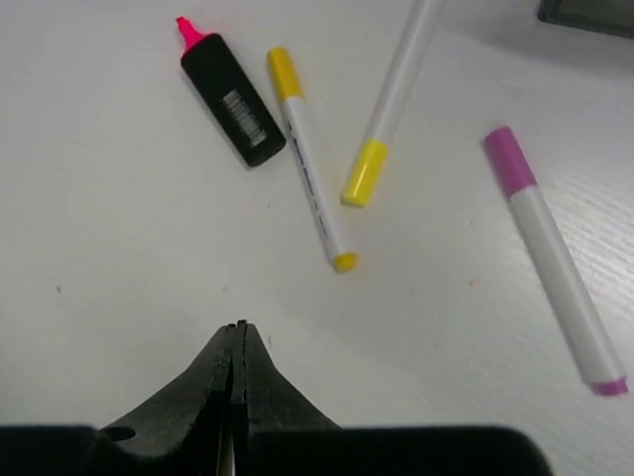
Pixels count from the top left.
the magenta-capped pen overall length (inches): 4.8
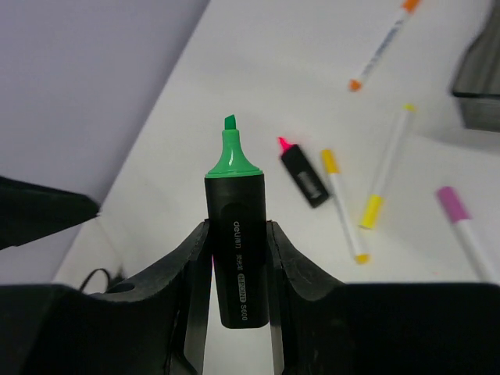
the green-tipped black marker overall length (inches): 3.8
